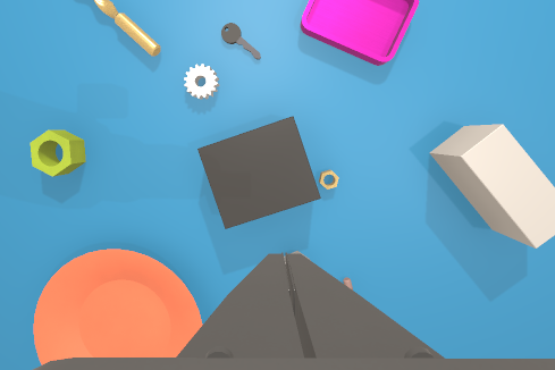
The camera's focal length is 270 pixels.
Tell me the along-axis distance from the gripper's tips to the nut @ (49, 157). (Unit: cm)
15.4 centimeters
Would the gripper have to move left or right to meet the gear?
left
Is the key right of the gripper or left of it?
left
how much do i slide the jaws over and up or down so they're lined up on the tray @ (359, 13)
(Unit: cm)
right by 8.2 centimeters; up by 16.8 centimeters
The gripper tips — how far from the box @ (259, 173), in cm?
11.7 centimeters
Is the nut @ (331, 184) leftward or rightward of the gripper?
right
